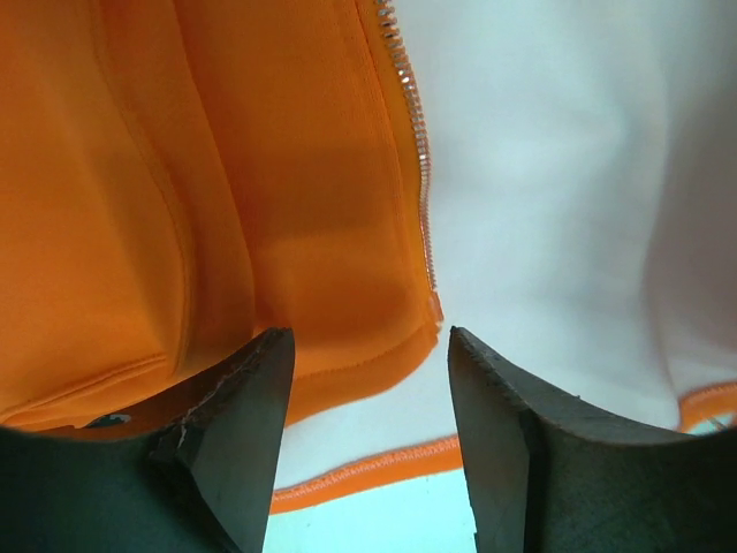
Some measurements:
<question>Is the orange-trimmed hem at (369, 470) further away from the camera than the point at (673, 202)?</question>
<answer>yes</answer>
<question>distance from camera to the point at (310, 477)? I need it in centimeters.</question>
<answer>approximately 22.1 centimeters</answer>
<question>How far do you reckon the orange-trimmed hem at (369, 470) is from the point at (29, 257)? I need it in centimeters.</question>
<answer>approximately 17.2 centimeters</answer>
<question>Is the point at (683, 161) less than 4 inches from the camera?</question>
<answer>no</answer>
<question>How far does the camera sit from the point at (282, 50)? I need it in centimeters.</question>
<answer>approximately 11.6 centimeters</answer>
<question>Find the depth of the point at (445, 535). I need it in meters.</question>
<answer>approximately 0.258 meters</answer>
